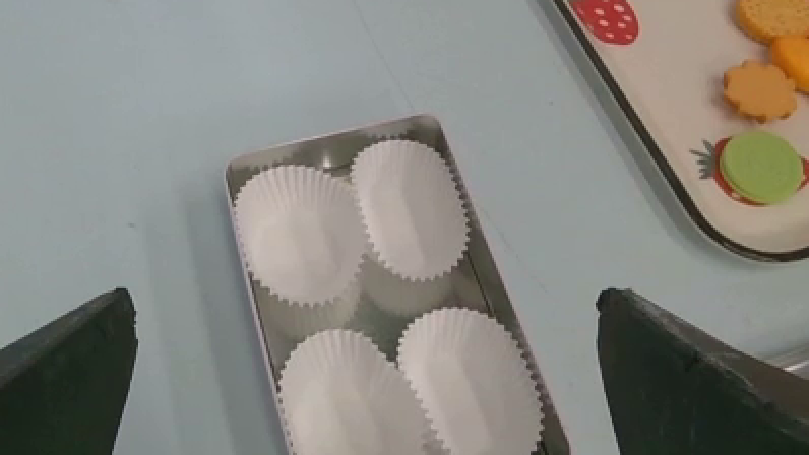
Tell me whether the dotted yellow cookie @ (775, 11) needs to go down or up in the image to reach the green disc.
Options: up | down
down
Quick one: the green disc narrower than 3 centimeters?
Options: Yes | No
No
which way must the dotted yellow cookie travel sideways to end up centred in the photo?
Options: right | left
left
